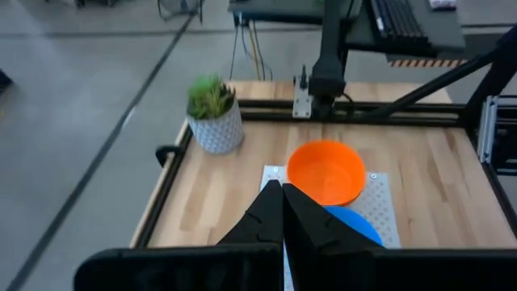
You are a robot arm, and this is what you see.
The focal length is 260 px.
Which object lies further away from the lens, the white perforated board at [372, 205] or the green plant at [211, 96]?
the green plant
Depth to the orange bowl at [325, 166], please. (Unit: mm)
455 millimetres
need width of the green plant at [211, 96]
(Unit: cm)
10.6 centimetres
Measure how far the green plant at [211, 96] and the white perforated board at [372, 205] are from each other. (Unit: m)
0.396 metres
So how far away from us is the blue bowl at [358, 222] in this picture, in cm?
34.4 centimetres
